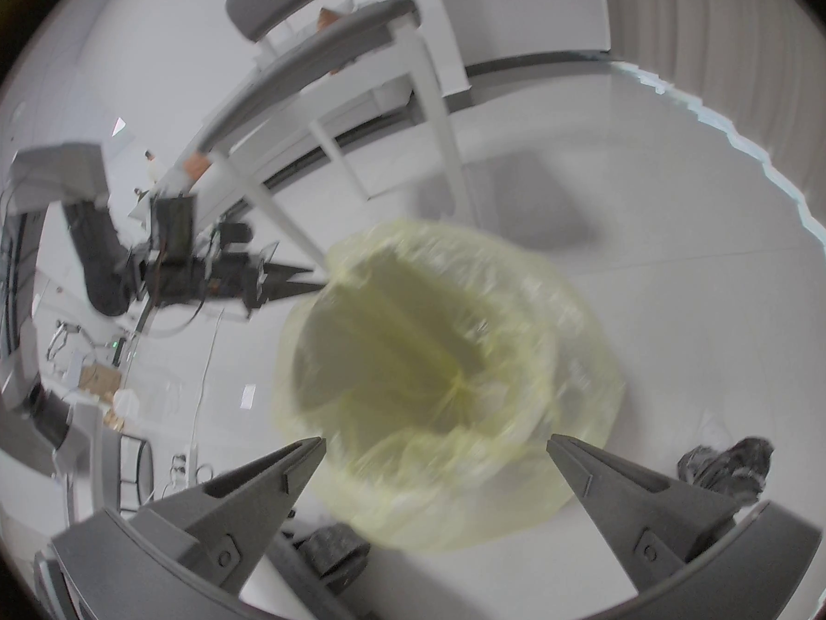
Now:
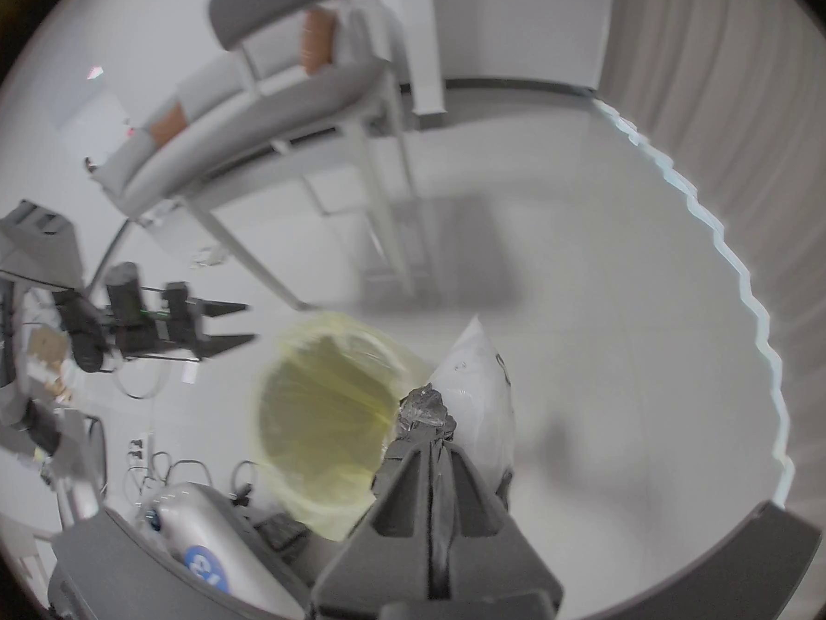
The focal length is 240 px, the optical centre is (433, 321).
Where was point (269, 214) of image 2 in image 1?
[309, 210]
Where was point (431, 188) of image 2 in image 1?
[474, 154]
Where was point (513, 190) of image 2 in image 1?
[559, 142]
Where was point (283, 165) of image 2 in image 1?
[318, 169]
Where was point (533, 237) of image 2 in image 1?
[593, 178]
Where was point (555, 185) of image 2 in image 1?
[599, 134]
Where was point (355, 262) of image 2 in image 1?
hidden
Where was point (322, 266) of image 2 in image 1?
hidden
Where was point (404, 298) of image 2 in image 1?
hidden
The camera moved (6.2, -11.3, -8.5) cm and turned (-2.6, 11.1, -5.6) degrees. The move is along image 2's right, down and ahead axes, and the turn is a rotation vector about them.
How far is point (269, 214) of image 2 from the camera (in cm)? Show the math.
Match in image 1: (309, 210)
Lens distortion: too large to triangulate
Estimated depth ≈ 83.9 cm
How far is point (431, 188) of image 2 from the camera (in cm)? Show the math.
Match in image 1: (474, 154)
Lens distortion: too large to triangulate
Estimated depth ≈ 76.0 cm
